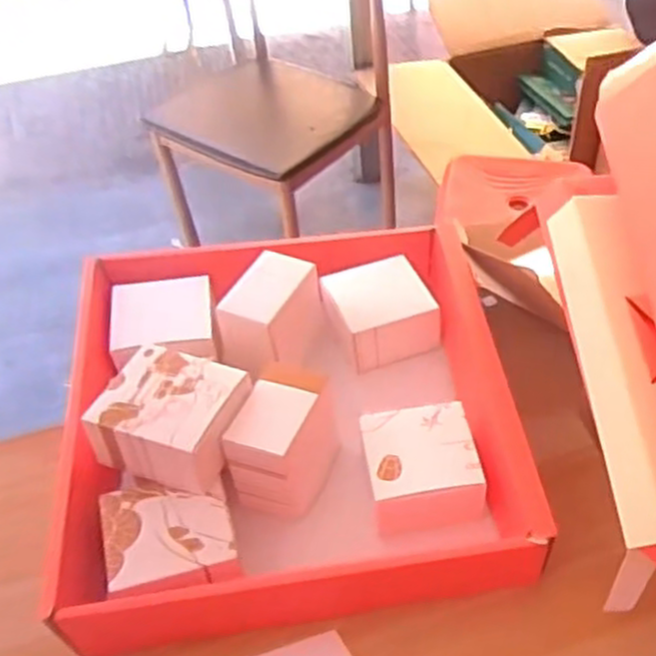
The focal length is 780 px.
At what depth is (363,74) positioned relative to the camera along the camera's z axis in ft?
6.55

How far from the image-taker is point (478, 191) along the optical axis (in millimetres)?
1472

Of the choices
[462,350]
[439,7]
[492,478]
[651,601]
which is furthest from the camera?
[439,7]

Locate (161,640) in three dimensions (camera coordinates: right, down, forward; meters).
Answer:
(-0.118, 0.225, 0.553)

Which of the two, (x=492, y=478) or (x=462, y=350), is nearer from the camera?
(x=492, y=478)

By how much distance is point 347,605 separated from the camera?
0.56 m

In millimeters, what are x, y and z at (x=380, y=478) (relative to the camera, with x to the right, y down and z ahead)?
(42, 115, 580)

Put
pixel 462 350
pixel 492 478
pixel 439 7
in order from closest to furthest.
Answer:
1. pixel 492 478
2. pixel 462 350
3. pixel 439 7

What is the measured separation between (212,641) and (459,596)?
18.5 centimetres

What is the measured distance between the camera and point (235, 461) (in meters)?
0.59

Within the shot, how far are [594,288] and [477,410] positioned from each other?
0.13 metres

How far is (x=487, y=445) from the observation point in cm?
58.9

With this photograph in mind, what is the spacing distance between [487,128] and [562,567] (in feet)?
4.60

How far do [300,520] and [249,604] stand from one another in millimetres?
101

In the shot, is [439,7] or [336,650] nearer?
[336,650]

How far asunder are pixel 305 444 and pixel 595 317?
0.24 meters

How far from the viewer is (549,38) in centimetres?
211.3

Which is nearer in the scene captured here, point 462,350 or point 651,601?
point 651,601

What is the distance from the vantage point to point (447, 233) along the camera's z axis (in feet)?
2.53

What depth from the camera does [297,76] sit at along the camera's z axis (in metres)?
1.90

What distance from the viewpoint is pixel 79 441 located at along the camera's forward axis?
61.8cm

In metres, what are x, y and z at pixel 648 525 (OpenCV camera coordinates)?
(0.203, 0.123, 0.453)
